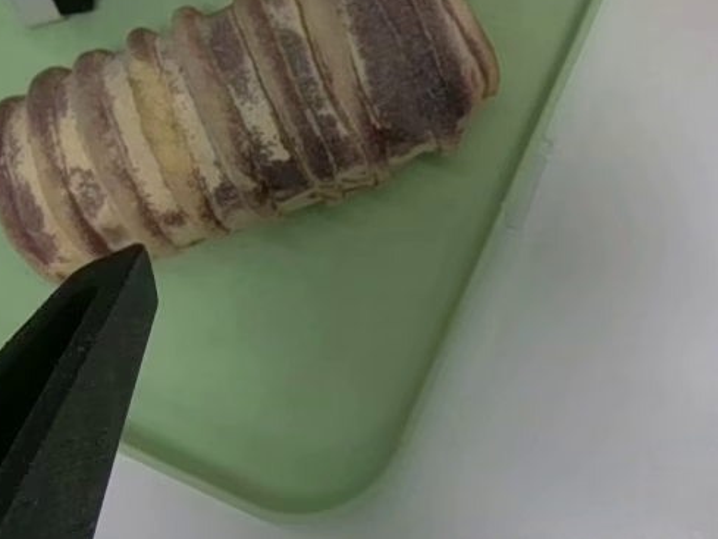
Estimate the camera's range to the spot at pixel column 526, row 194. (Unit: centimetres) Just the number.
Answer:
29.6
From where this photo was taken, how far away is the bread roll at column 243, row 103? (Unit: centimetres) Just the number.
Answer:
27.0
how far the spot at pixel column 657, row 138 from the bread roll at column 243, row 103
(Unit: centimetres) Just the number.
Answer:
12.7
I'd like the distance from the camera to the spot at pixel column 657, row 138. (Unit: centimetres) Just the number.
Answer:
29.3
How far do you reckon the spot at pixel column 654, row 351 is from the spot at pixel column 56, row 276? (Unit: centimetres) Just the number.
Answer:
18.0
